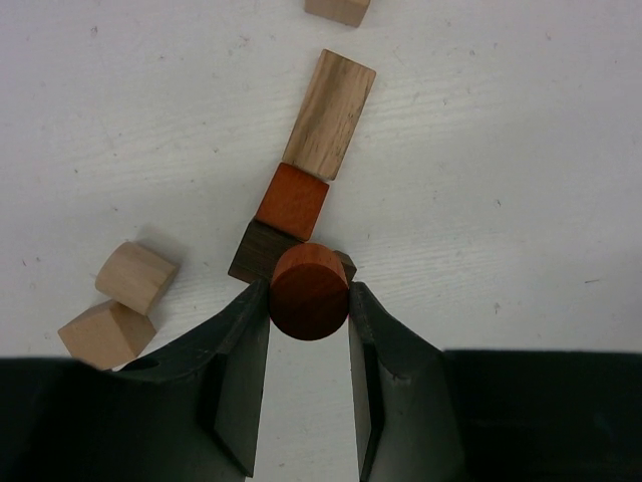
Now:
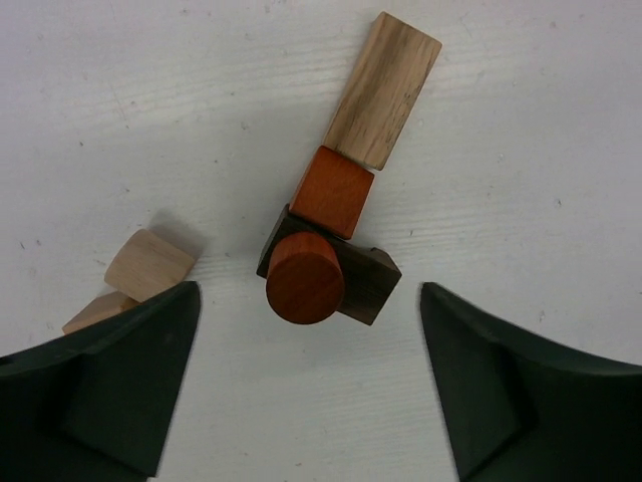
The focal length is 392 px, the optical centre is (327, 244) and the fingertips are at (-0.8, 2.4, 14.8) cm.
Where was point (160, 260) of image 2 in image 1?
[144, 266]
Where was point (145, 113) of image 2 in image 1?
[131, 143]
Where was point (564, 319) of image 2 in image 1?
[518, 311]
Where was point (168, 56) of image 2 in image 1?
[148, 95]
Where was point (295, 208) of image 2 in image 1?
[258, 215]
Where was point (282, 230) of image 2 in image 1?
[248, 234]
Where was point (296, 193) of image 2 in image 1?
[260, 203]
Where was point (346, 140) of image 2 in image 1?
[301, 155]
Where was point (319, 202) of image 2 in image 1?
[280, 209]
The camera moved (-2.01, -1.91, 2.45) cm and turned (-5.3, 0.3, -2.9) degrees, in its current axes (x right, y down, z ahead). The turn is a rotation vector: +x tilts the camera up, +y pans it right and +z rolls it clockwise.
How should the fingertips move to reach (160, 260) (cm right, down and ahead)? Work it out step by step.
In image 1: (144, 266)
Lens distortion: small
With the camera's turn undone = (144, 266) rotated by (5.3, -0.3, 2.9) degrees = (141, 220)
Disparity in y = 220 - 260 = -40 px
Pixels from centre = 220 - 244 = -24 px
Depth = (focal length × move down - pixels from centre × move ahead) / disparity = (392 × (-1.91) - (-24) × 2.45) / (-40) = (-748.72 - (-58.8)) / (-40) = -689.92 / (-40) = 17.2 cm
Right of the camera = (x - centre x) × depth / focal length = (160 - 327) × 17.2 / 392 = -7.3 cm
Down from the camera = (y - centre y) × depth / focal length = (260 - 244) × 17.2 / 392 = 0.7 cm
From the fingertips = (right, down, depth) - fingertips = (-7.3, 0.7, 17.2) - (-0.8, 2.4, 14.8) = (-6.5, -1.7, 2.4) cm
Would closing now pinch that exact spot? no
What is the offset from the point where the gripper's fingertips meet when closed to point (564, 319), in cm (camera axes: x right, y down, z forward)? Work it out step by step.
In image 1: (518, 311)
Lens distortion: small
With the camera's turn undone = (518, 311) rotated by (5.3, -0.3, 2.9) degrees = (510, 283)
Disparity in x = 510 - 564 = -54 px
Pixels from centre = 510 - 327 = 183 px
Depth = (focal length × move right - pixels from centre × move ahead) / disparity = (392 × (-2.01) - 183 × 2.45) / (-54) = (-787.92 - 448.35) / (-54) = -1236.27 / (-54) = 22.9 cm
Right of the camera ≈ 14.0 cm
Down from the camera ≈ 4.5 cm
From the fingertips = (right, down, depth) - fingertips = (14.0, 4.5, 22.9) - (-0.8, 2.4, 14.8) = (14.8, 2.1, 8.1) cm
Would closing now pinch that exact spot? no
